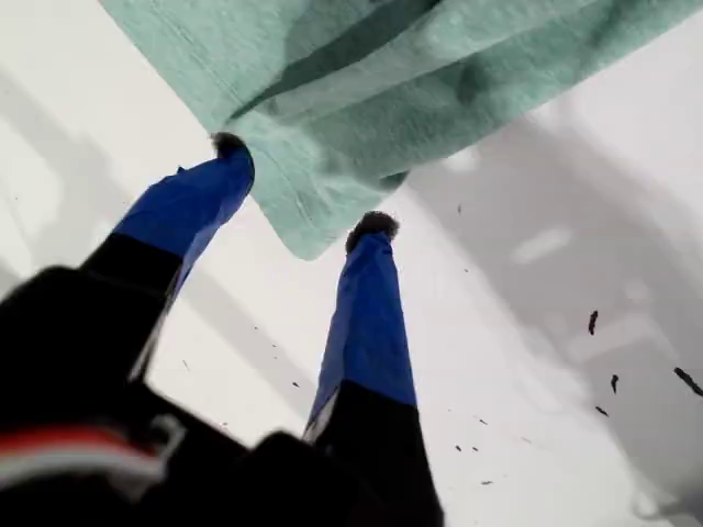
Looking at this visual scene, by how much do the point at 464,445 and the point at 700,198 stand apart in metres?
0.155

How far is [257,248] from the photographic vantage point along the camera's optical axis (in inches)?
9.57

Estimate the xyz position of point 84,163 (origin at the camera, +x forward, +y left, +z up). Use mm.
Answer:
(259, 126, 48)

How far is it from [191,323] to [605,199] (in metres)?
0.217

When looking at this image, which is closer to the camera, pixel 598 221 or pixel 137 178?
pixel 598 221

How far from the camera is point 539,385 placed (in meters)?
0.219

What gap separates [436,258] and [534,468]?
11.7cm

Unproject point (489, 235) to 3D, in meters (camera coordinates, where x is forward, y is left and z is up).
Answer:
(0.191, -0.050, 0.010)

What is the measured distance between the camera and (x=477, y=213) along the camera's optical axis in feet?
0.615

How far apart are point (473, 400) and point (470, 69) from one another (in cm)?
14.8

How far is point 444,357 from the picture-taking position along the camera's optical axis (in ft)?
0.764

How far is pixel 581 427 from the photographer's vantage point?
22.3 cm

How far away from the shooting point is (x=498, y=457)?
25.4 centimetres

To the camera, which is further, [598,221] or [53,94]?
[53,94]

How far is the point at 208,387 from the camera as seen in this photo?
1.077 feet

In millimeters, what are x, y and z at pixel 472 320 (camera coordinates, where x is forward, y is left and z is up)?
(215, -50, -22)

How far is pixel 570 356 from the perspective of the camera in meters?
0.205

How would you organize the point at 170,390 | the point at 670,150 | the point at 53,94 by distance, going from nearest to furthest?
the point at 670,150, the point at 53,94, the point at 170,390

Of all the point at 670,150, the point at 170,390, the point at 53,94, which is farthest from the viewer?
the point at 170,390

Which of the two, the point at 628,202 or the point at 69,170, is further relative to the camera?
the point at 69,170

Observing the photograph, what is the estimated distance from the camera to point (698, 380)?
189 millimetres

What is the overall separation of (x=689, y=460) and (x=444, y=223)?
0.437 ft

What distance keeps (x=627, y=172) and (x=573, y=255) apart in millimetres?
33
